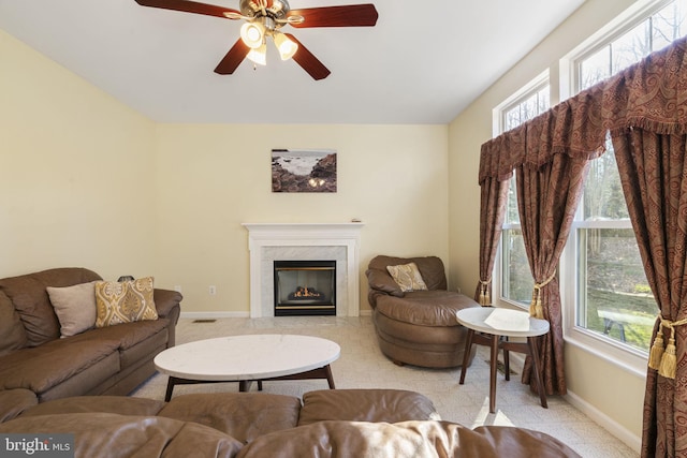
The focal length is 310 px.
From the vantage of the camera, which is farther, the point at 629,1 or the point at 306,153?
the point at 306,153

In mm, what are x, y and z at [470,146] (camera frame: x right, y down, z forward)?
(1560, -1014, 3773)

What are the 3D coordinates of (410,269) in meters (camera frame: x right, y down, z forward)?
(0.84, 0.51, 3.85)

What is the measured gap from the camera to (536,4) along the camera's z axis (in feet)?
6.75

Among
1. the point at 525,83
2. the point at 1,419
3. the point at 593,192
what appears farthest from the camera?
the point at 525,83

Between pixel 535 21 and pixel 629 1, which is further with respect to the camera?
pixel 535 21

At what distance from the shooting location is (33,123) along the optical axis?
8.47ft

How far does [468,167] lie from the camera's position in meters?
3.83

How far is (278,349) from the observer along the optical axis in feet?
7.00

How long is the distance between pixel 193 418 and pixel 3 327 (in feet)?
5.68

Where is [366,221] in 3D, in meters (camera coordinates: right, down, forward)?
(0.33, -0.11, 4.42)

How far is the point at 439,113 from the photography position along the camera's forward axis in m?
3.98

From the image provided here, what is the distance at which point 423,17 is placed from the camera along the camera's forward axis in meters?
2.17

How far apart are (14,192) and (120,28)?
1543 millimetres

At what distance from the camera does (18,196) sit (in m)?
2.47

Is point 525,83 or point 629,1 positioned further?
point 525,83

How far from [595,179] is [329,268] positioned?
3.12 meters

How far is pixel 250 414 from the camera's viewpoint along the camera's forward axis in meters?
1.28

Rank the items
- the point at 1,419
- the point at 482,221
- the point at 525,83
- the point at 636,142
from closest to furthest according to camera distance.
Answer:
1. the point at 1,419
2. the point at 636,142
3. the point at 525,83
4. the point at 482,221

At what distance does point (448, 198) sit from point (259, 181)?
2.72m

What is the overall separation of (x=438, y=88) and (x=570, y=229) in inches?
76.9

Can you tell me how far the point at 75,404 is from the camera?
4.40ft

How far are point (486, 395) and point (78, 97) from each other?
4535mm
